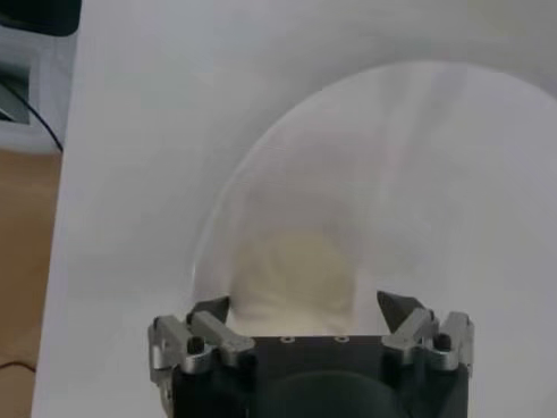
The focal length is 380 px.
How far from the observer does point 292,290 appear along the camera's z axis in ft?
0.83

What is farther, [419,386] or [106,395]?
[106,395]

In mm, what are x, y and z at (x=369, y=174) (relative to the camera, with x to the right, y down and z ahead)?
(61, -23, 252)

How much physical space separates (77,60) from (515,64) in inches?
11.76

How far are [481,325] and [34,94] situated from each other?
871 mm

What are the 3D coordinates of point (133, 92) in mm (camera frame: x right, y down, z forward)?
(-93, -75, 245)

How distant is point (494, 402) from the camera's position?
0.908 ft

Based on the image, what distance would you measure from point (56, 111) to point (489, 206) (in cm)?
81.3

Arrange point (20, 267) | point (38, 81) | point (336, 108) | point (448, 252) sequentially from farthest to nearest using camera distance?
1. point (20, 267)
2. point (38, 81)
3. point (448, 252)
4. point (336, 108)

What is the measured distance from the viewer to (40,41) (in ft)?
2.43

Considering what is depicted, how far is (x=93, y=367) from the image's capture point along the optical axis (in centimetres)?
25.5

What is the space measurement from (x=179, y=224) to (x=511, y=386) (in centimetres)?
27.4

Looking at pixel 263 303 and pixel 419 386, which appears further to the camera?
pixel 263 303

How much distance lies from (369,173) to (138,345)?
0.20m

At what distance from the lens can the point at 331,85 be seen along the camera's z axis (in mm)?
236

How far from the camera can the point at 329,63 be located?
0.25 m

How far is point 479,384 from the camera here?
274 millimetres

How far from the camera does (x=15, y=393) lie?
1073 mm

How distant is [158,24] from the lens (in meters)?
0.24

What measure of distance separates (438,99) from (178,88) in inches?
6.69

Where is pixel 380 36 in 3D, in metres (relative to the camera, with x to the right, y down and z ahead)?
(0.070, -0.117, 0.255)

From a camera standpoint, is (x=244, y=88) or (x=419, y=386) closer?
(x=419, y=386)

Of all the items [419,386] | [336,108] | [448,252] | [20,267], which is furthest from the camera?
[20,267]
